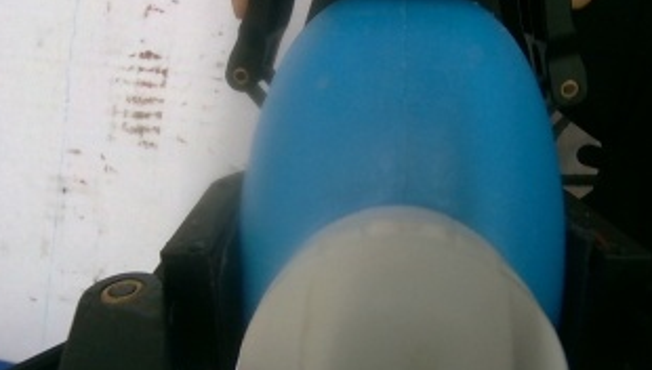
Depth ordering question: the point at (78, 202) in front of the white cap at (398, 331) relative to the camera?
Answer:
no
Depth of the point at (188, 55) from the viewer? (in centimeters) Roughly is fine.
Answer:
34 cm
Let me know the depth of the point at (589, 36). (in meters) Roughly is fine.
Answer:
0.40 m
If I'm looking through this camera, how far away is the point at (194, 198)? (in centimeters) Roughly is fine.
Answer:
35 cm
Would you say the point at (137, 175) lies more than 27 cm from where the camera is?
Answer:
yes
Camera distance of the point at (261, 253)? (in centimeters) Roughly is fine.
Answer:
7 cm
